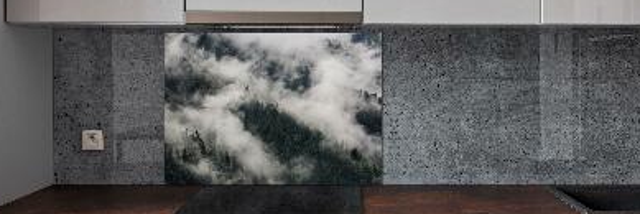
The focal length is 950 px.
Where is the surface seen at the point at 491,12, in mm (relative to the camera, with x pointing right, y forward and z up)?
(467, 2589, 258)

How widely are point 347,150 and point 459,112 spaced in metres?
0.37

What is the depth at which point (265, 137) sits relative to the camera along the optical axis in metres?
3.00

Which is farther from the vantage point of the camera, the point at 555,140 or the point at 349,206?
the point at 555,140

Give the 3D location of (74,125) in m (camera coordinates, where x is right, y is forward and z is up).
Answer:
(-0.77, 3.03, -0.06)

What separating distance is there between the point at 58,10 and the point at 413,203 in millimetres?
1096

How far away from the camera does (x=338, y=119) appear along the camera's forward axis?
299 centimetres

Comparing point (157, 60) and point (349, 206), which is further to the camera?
point (157, 60)

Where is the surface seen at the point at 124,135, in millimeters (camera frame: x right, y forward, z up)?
(-616, 3034, -91)

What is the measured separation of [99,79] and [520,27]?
1.31 metres

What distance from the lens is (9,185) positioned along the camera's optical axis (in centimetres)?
269

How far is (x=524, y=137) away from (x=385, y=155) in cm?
44

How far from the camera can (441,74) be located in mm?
2974

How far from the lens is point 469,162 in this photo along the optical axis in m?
2.99

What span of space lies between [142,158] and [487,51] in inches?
44.8

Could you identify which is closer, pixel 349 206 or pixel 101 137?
pixel 349 206

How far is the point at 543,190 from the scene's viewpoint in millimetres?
2834

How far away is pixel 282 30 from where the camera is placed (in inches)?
117

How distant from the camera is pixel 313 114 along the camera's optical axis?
2.99 metres

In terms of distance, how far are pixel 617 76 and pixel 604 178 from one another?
1.06ft

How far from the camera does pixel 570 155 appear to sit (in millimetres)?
2973
